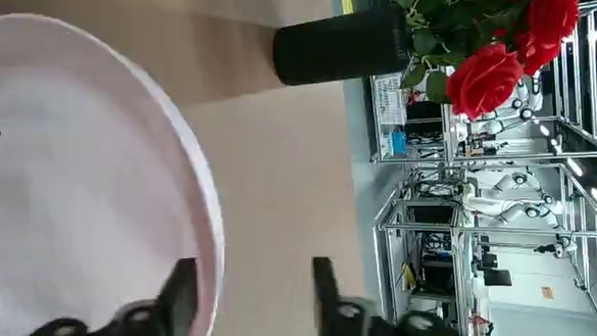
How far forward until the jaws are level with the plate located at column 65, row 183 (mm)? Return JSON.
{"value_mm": 39}
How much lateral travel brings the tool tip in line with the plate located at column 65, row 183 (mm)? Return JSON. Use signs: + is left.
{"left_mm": 96}
